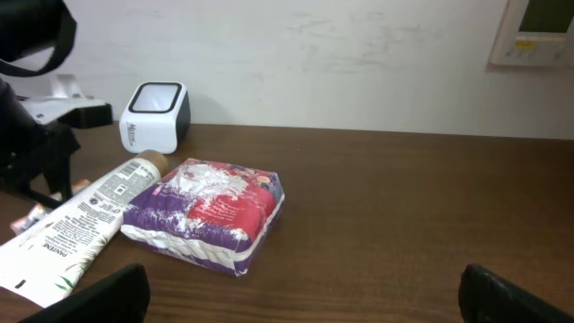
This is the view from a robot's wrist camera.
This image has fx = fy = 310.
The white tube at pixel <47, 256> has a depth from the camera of 26.9 centimeters.
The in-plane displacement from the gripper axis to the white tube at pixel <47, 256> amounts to 22.4 centimeters to the left and 11.1 centimeters down.
